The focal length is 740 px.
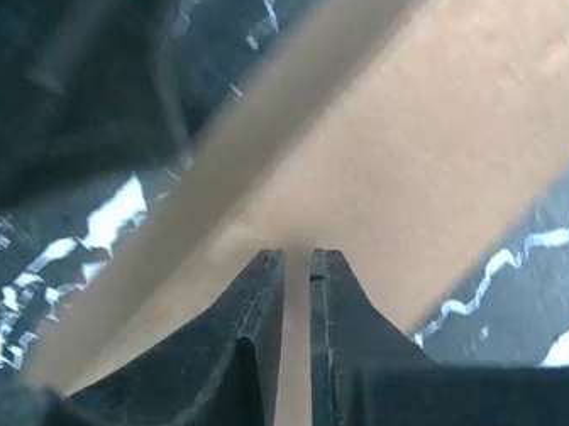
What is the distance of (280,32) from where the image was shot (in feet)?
0.830

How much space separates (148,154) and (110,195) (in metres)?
0.052

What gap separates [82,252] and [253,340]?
183 mm

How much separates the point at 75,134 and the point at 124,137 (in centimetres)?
1.8

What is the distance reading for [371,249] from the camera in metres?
0.167

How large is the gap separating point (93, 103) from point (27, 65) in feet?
0.166

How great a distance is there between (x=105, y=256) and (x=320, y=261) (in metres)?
0.156

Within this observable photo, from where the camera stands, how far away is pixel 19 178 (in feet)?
0.607

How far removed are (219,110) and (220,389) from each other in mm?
187

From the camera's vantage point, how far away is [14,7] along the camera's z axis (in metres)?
0.133

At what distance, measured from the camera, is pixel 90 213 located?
274 millimetres

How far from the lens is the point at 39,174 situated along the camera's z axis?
195 millimetres

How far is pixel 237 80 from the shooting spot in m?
0.259

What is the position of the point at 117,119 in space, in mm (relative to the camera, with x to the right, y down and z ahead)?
(-45, -26, 203)

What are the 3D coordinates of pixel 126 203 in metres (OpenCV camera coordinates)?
(-0.057, -0.004, 0.271)

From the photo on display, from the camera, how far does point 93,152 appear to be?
0.685 ft

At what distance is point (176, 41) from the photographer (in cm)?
26.2

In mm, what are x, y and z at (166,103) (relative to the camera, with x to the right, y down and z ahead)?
(-33, -31, 209)
